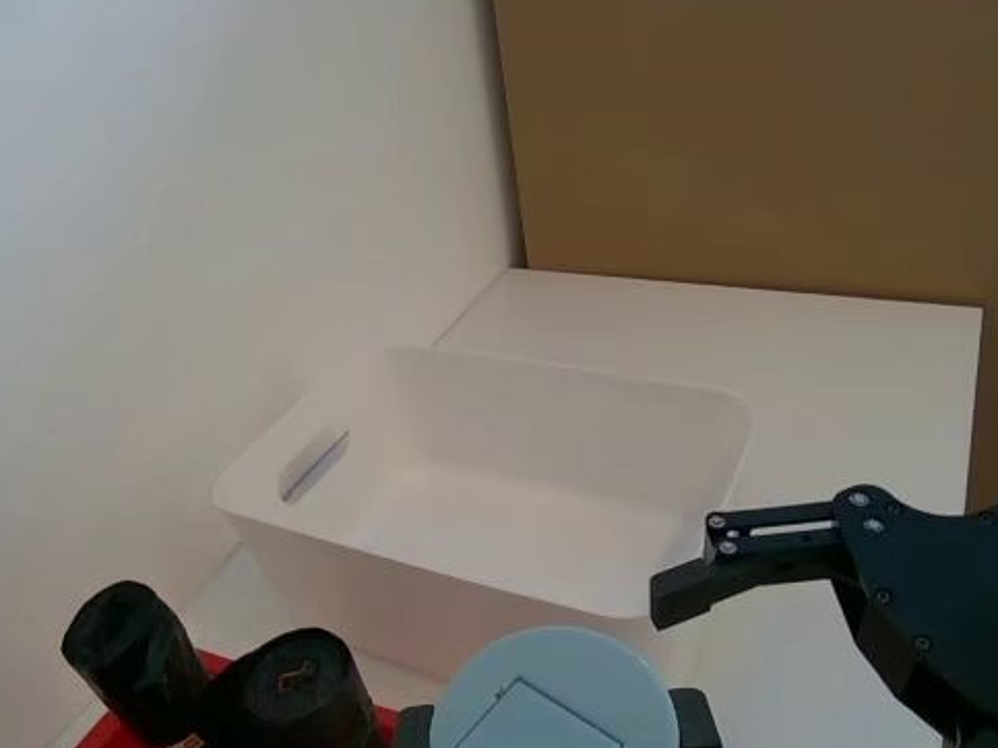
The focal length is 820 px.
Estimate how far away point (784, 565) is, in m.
0.240
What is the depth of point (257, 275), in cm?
60.2
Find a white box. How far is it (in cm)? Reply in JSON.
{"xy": [445, 501], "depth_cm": 63.1}
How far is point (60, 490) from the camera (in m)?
0.485
